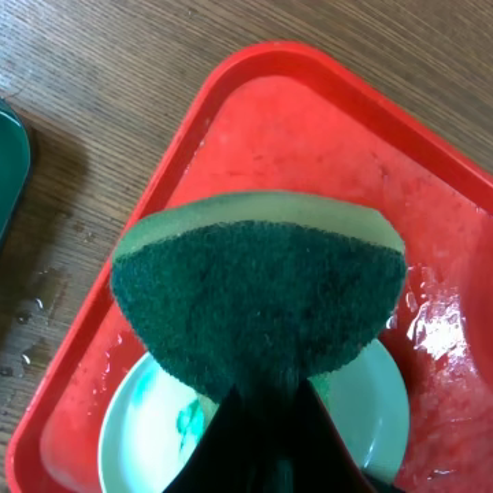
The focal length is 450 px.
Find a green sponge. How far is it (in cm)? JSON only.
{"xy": [260, 274], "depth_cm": 7.9}
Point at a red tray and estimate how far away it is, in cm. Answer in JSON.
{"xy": [291, 129], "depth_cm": 24.7}
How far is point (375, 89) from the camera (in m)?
0.26
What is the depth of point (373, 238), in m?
0.08
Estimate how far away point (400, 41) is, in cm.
25.2
